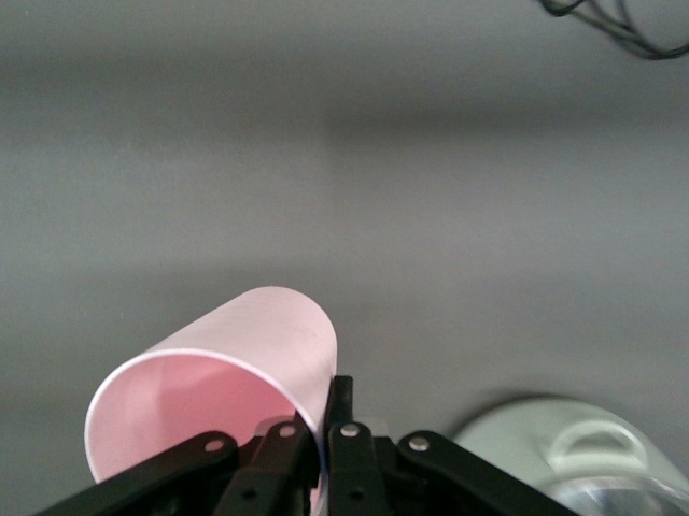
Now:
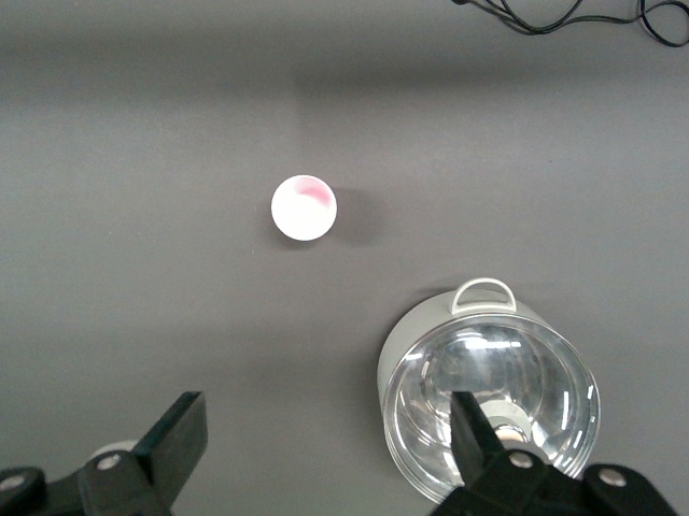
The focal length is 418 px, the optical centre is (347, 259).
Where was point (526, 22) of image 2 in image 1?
[652, 41]
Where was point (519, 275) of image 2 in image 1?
[616, 377]
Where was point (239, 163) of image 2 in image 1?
[251, 229]
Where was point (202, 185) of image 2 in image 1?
[203, 256]
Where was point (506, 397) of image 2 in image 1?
out of view
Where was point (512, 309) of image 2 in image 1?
[642, 464]
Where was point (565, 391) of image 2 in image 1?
out of view
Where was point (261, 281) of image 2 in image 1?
hidden
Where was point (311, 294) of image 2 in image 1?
hidden
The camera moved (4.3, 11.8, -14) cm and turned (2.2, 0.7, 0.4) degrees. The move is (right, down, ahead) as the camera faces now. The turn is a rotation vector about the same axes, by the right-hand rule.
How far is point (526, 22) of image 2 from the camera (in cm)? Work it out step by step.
Same point in image 1: (652, 41)
Lens distortion: small
Corrected for the turn = (652, 41) rotated by (-2.2, -0.7, -0.4) degrees = (637, 61)
Shift in x = 637 - 526 = 111 px
Pixels from centre = 637 - 347 = 290 px
Depth = (focal length · move right - pixels from centre · move ahead) / shift = (418 · 4.3 - 290 · (-14)) / 111 = (1797.4 - (-4060)) / 111 = 5857.4 / 111 = 52.8 cm
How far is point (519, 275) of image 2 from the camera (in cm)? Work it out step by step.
Same point in image 1: (616, 377)
Lens distortion: small
Corrected for the turn = (616, 377) rotated by (-2.2, -0.7, -0.4) degrees = (613, 392)
Shift in y = 392 - 275 = 117 px
Pixels from centre = 392 - 259 = 133 px
Depth = (focal length · move down - pixels from centre · move ahead) / shift = (418 · 11.8 - 133 · (-14)) / 117 = (4932.4 - (-1862)) / 117 = 6794.4 / 117 = 58.1 cm
